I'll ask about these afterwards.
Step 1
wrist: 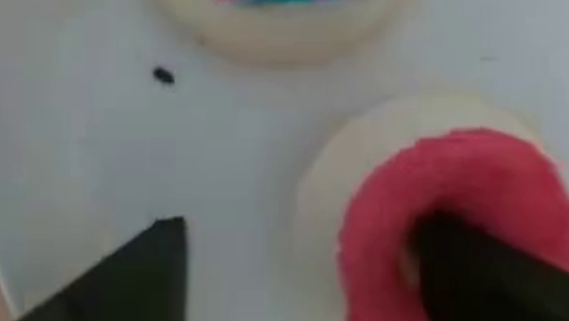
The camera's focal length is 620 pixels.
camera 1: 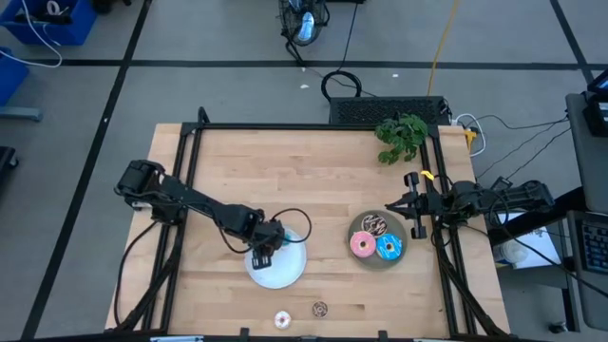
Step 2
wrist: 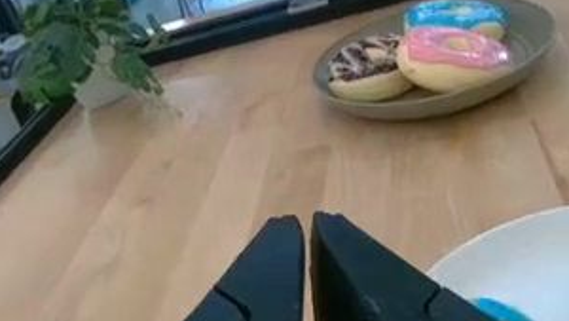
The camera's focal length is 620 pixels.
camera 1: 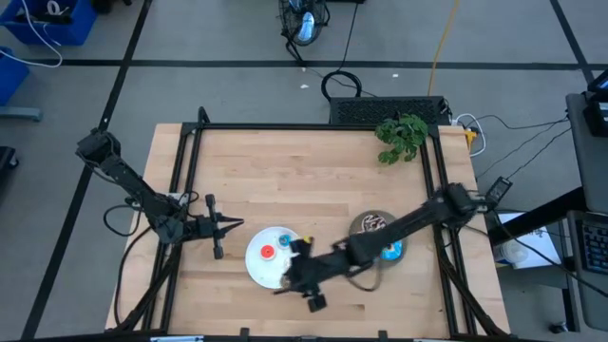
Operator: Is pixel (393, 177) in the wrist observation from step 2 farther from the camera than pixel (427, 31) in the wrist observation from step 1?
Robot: Yes.
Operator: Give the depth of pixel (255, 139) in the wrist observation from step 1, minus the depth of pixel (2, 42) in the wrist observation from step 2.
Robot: -355.8 centimeters.
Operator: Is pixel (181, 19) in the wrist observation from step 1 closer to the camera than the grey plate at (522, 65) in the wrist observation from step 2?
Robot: Yes.
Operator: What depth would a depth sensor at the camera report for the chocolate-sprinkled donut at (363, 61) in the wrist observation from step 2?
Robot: 50.8 centimeters.
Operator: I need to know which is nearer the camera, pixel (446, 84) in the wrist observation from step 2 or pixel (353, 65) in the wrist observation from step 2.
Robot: Pixel (446, 84) in the wrist observation from step 2.
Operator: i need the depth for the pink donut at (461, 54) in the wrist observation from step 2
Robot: 44.4 centimeters.
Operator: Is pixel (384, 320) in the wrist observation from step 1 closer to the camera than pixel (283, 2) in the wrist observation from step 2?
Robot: Yes.
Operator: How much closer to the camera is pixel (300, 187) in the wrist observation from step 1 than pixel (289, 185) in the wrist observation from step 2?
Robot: 32.7 centimeters.
